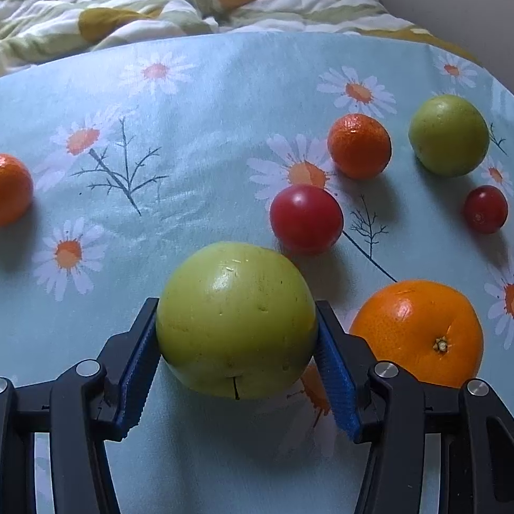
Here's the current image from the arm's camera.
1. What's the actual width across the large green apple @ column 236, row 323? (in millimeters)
around 50 mm
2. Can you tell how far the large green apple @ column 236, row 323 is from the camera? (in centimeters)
around 8.6 cm
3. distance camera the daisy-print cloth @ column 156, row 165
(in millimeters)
around 170 mm
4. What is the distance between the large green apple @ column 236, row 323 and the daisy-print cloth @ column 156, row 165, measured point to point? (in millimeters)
around 111 mm
